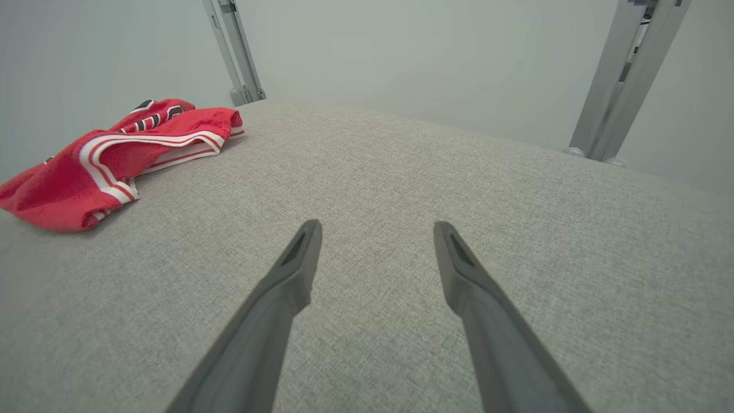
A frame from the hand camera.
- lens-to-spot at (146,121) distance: 30 cm
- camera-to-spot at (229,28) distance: 87 cm
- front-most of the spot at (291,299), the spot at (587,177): The spot at (291,299)
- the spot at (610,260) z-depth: 16 cm
